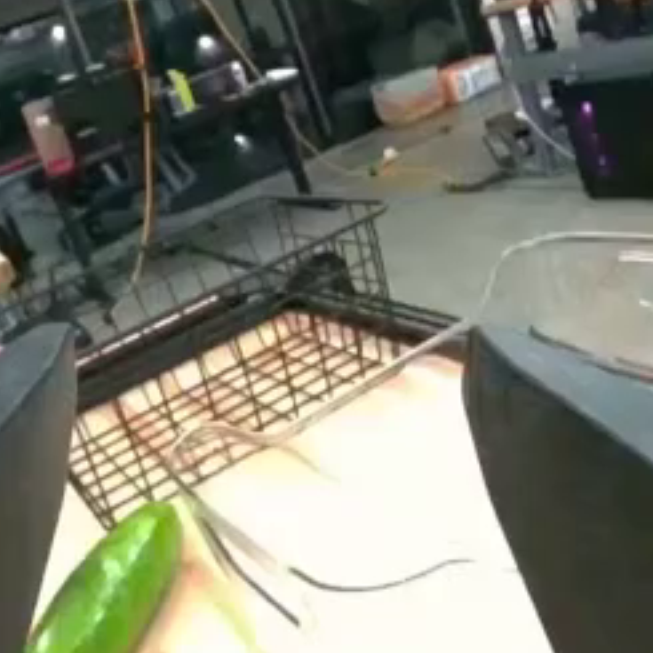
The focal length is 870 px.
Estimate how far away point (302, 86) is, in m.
5.47
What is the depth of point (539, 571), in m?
0.10
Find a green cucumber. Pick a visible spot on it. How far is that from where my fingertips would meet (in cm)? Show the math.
Where the fingertips would meet: at (293, 374), depth ≈ 10.9 cm
Green cucumber: at (102, 606), depth ≈ 41.5 cm
Ahead = object depth - fingertip depth = 41.5 - 10.9 = 30.6 cm
Right of the fingertips ≈ -6.2 cm
Down from the fingertips ≈ 16.4 cm
Straight-line distance = sqrt(ahead^2 + right^2 + down^2) = sqrt(30.6^2 + (-6.2)^2 + 16.4^2) = 35.3 cm
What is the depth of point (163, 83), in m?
4.73
